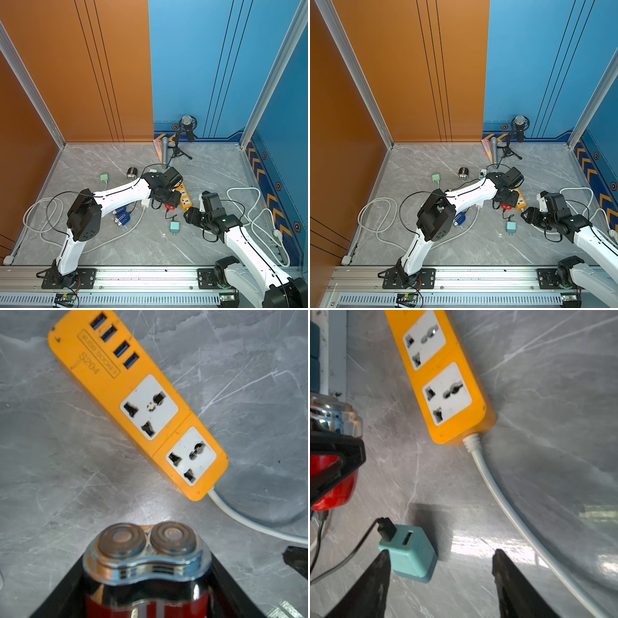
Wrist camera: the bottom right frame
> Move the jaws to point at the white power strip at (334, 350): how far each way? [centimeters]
14.3 centimeters to the left, 10.8 centimeters up
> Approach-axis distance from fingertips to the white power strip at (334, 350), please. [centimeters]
20.1 centimeters
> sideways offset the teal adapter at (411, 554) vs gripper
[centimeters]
2.7 centimeters to the left
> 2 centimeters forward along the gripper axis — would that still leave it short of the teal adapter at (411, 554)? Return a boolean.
true
